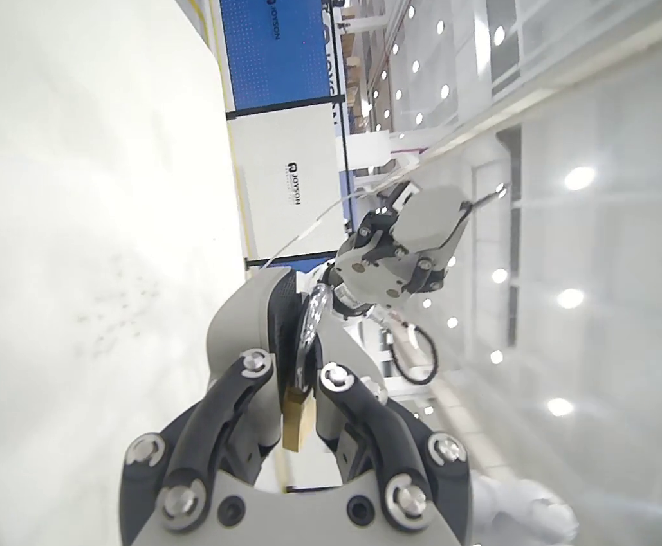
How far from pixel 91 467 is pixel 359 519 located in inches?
9.24

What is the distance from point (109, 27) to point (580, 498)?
6168 mm

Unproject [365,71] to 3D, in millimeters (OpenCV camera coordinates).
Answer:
(674, -3953, 6298)

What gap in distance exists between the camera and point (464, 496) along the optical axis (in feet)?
0.206

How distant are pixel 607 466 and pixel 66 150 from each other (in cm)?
559.9

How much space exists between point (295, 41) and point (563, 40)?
9.609 feet

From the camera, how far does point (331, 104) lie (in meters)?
2.836

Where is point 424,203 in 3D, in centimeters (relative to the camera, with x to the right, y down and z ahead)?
(6.5, -4.8, 22.6)

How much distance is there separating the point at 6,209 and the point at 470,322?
6.446m

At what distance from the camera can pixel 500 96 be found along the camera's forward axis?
4.356 metres

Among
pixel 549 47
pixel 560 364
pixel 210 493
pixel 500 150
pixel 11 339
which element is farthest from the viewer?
pixel 500 150

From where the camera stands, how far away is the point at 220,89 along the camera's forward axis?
597 mm

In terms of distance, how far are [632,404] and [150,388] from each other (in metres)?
4.911

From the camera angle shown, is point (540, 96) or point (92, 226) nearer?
point (92, 226)

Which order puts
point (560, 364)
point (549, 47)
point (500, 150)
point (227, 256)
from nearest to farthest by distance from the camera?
point (227, 256), point (549, 47), point (560, 364), point (500, 150)

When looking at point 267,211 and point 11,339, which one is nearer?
point 11,339

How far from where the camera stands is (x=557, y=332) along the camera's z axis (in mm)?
4244

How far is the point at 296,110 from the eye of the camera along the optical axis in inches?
111.48

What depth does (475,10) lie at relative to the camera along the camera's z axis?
171.08 inches

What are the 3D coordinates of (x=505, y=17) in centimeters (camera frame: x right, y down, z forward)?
(222.6, -324.6, 407.0)

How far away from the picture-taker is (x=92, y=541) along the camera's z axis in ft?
0.573

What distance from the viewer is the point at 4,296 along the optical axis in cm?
14.2
